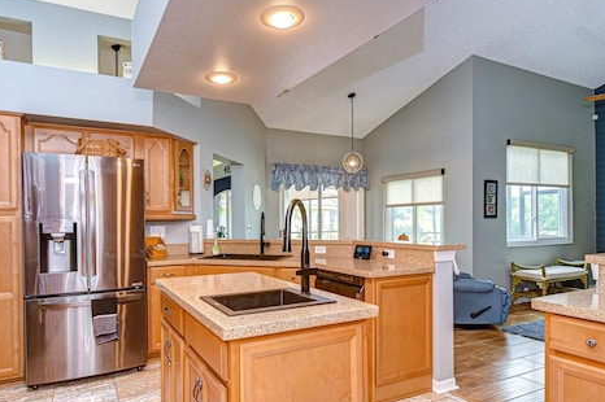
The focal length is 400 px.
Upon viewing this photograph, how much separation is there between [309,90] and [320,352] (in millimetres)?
5107

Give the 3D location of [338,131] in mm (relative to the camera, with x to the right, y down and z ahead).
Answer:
(667, -1354, 7851)

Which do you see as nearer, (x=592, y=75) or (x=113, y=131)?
(x=113, y=131)

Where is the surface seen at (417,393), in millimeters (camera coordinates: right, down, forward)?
(825, 1407, 3019)

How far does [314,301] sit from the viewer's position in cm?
181

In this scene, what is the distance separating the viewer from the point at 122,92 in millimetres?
3461

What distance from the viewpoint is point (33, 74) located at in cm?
308

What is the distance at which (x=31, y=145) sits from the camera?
127 inches

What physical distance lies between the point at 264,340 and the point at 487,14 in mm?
5543

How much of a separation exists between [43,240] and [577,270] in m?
7.47

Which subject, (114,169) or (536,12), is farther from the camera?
(536,12)

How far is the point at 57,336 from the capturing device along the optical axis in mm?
2913

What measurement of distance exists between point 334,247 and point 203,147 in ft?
6.24

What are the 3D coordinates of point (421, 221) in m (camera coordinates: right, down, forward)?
(2.08, 0.36, 7.31)

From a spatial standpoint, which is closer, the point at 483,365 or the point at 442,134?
the point at 483,365

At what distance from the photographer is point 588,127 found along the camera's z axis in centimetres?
778

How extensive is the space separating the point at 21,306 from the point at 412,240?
6167mm

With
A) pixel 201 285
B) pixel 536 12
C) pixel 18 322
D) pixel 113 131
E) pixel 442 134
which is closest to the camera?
pixel 201 285

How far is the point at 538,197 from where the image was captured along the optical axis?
7197 mm

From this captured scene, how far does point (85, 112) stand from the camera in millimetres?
3289

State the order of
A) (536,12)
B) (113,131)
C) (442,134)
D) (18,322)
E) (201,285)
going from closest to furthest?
(201,285) < (18,322) < (113,131) < (536,12) < (442,134)

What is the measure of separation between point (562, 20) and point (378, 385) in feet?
18.5

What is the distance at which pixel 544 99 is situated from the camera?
23.5 feet
